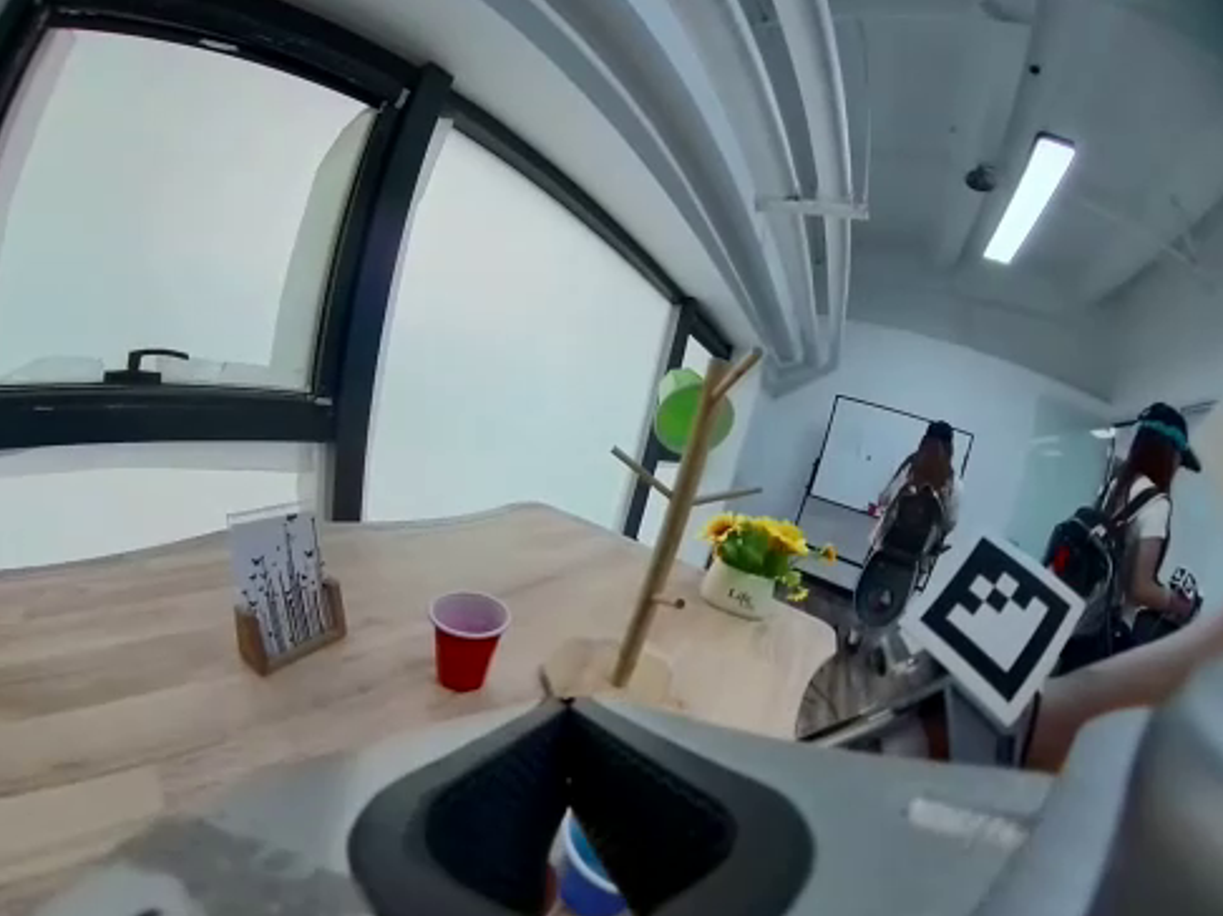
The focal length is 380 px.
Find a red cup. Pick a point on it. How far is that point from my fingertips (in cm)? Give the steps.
Where the fingertips would meet: pixel (585, 680), depth ~ 11.0 cm
Red cup: pixel (471, 622), depth ~ 36.0 cm
Ahead = object depth - fingertip depth = 36.0 - 11.0 = 25.0 cm
Right of the fingertips ~ -9.4 cm
Down from the fingertips ~ 6.1 cm
Total distance = sqrt(ahead**2 + right**2 + down**2) = sqrt(25.0**2 + (-9.4)**2 + 6.1**2) = 27.4 cm
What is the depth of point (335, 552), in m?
0.53
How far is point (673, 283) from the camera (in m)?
1.75
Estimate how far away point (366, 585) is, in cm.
47.0
